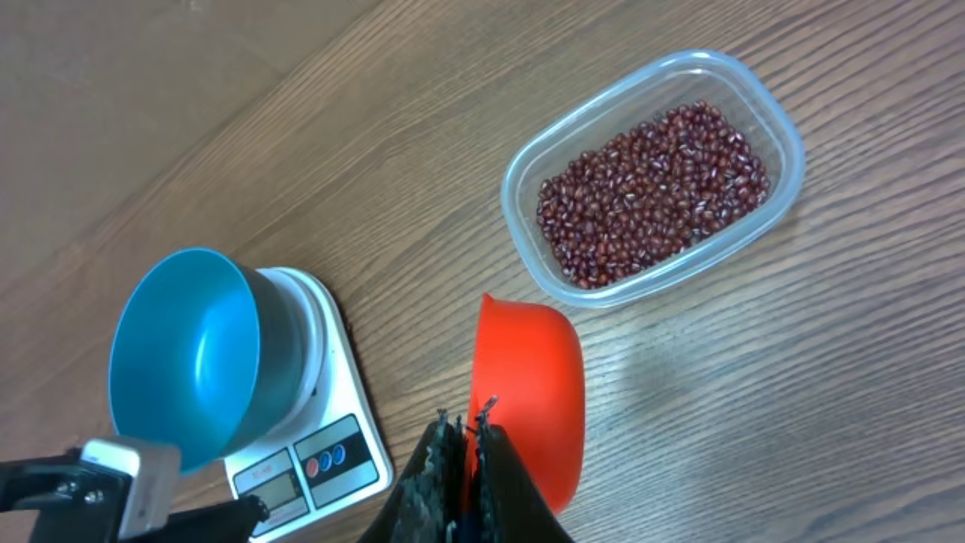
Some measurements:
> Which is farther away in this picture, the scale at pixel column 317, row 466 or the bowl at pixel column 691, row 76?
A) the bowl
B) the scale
B
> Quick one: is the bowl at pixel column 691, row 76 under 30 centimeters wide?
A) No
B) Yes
B
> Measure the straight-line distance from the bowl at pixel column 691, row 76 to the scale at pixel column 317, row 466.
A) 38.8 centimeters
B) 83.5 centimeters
A
